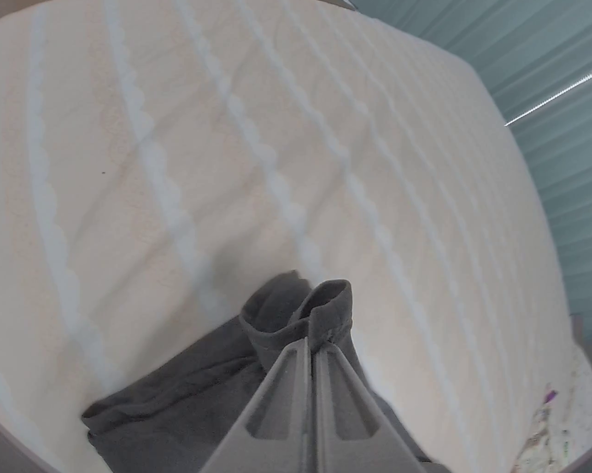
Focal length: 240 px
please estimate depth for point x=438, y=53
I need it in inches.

21.5 in

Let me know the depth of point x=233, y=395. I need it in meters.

0.134 m

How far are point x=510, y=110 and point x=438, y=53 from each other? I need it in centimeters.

81.7 cm

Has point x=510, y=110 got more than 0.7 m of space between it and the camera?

yes

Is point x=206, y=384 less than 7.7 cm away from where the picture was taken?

no

